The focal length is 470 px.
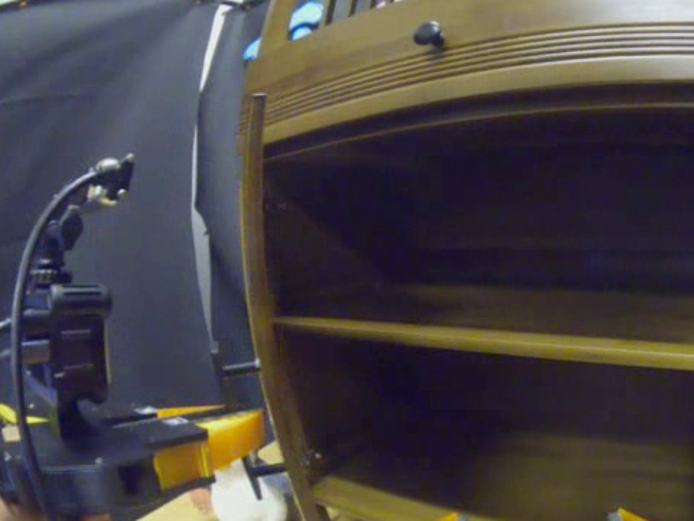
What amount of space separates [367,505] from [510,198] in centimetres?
49.3

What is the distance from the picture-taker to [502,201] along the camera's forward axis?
1.933 ft

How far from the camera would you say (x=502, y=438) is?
2.165ft

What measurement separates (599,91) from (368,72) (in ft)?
0.698

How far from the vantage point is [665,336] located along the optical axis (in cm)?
29.2

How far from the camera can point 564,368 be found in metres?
0.626

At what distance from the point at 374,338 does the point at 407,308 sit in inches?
3.80

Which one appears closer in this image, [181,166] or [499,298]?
[499,298]

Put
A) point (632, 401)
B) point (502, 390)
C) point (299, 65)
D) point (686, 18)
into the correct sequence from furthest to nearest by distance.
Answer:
point (502, 390), point (632, 401), point (299, 65), point (686, 18)

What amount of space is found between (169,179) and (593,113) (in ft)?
3.321

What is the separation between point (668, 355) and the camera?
0.258 meters

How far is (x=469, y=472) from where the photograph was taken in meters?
0.582

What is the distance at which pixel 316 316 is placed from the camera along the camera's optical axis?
52.2 cm

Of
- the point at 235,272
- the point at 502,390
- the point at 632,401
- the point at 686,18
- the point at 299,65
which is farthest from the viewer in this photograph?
the point at 235,272

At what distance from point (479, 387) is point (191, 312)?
0.729 meters

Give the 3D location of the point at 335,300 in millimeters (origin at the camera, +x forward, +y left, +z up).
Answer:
(599, 15, -58)

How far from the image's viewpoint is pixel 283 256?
1.827ft

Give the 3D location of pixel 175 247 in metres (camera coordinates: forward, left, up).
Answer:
(1.085, 0.430, 0.052)

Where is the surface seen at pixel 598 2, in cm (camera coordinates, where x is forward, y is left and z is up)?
(26.9, -15.7, 23.9)

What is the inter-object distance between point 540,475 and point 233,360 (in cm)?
82.7

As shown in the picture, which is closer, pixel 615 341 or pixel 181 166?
pixel 615 341

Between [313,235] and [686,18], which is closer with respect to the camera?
[686,18]

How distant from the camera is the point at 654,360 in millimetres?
264
